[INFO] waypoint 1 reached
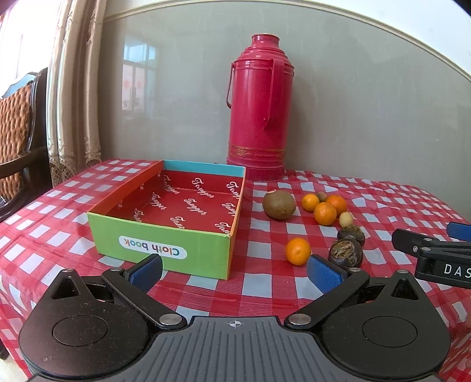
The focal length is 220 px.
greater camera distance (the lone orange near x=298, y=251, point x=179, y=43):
point x=179, y=43
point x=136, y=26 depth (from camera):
50cm
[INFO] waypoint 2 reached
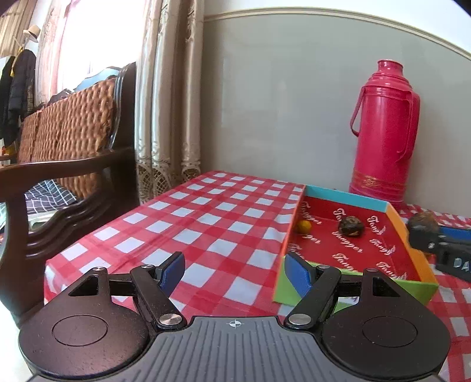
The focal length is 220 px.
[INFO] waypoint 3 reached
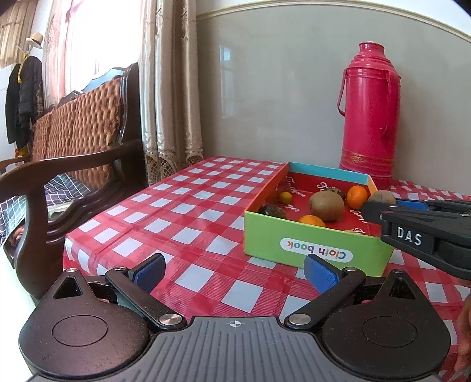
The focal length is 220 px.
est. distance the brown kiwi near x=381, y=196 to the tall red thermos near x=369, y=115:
33cm
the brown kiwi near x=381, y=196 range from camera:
17cm
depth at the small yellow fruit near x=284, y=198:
37cm
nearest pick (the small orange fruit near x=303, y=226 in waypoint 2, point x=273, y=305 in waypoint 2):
point x=273, y=305 in waypoint 2
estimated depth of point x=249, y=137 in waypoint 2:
64cm
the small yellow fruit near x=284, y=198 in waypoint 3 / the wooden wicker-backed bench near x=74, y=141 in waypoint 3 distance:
108cm
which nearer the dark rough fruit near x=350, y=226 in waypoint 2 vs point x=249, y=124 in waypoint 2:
the dark rough fruit near x=350, y=226 in waypoint 2
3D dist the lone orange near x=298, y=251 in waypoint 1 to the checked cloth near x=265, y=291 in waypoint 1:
6cm
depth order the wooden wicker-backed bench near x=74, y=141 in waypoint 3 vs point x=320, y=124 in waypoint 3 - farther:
the wooden wicker-backed bench near x=74, y=141 in waypoint 3
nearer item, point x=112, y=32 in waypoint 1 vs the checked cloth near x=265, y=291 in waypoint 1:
the checked cloth near x=265, y=291 in waypoint 1
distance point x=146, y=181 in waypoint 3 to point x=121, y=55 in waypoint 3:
79cm
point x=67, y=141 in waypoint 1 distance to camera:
52cm
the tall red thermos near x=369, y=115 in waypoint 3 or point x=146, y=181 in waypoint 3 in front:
the tall red thermos near x=369, y=115 in waypoint 3
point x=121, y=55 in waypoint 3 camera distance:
88cm
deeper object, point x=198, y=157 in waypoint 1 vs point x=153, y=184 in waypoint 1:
point x=198, y=157 in waypoint 1
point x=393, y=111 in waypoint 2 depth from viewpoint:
34cm
